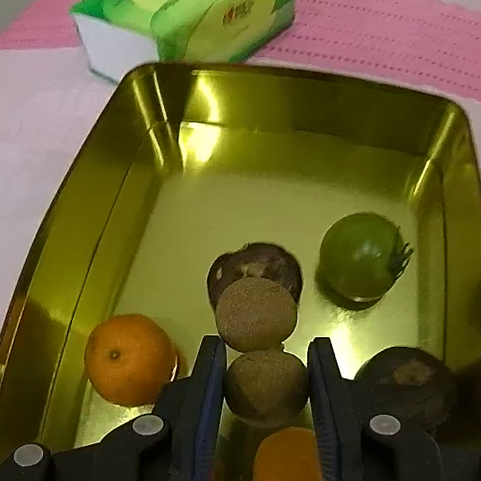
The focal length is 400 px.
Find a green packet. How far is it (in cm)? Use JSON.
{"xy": [210, 2], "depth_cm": 20.2}
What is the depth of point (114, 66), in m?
0.24
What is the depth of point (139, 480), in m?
0.06
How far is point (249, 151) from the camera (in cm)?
21.8
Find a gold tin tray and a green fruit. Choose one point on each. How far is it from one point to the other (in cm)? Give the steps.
Gold tin tray: pixel (199, 161), depth ≈ 21.6 cm
Green fruit: pixel (366, 254), depth ≈ 15.8 cm
Gap across the image ≈ 9.2 cm
Depth gap = 21.6 - 15.8 = 5.8 cm
Straight-line distance = √(gap across the image² + depth gap²) = √(9.2² + 5.8²) = 10.9 cm
